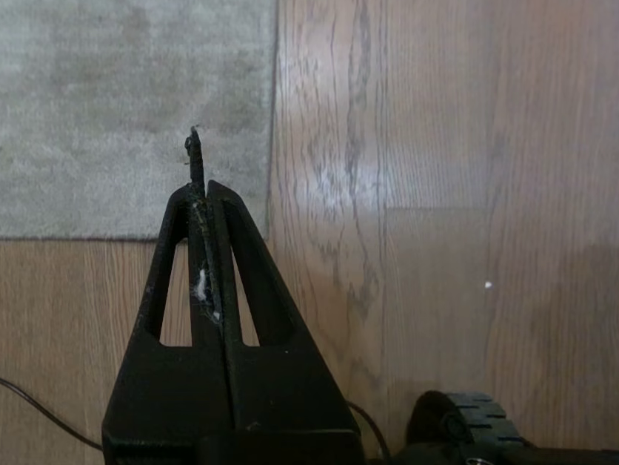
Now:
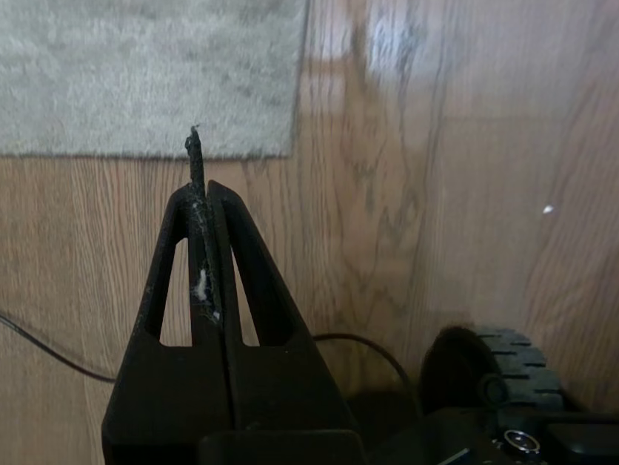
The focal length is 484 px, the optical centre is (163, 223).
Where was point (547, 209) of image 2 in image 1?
[487, 284]
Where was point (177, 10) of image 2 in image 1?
[172, 126]
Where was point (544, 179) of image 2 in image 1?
[479, 259]
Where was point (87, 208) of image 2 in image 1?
[95, 284]
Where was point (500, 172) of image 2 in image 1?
[442, 252]
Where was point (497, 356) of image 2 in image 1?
[461, 409]
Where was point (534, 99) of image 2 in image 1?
[457, 193]
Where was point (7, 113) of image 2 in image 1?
[35, 203]
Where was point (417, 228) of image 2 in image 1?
[380, 301]
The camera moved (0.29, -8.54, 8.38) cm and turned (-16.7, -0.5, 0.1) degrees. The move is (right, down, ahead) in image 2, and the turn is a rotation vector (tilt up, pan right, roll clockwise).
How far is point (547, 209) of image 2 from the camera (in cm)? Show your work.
Match in image 1: (487, 284)
Lens distortion: small
With the camera's turn undone = (487, 284) rotated by (16.7, 0.5, -0.1) degrees = (495, 141)
Shift in y = 141 - 209 = -68 px
Pixels from centre = 141 - 223 = -82 px
Depth = (focal length * move down - pixels from centre * move ahead) / shift = (484 * (-8.54) - (-82) * 8.38) / (-68) = (-4133.36 - (-687.16)) / (-68) = -3446.2 / (-68) = 50.7 cm
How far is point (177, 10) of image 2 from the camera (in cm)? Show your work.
Match in image 1: (172, 126)
Lens distortion: small
With the camera's turn undone = (172, 126) rotated by (16.7, 0.5, -0.1) degrees = (177, -35)
Shift in y = -35 - 10 = -45 px
Pixels from centre = -35 - 223 = -258 px
Depth = (focal length * move down - pixels from centre * move ahead) / shift = (484 * (-8.54) - (-258) * 8.38) / (-45) = (-4133.36 - (-2162.04)) / (-45) = -1971.32 / (-45) = 43.8 cm
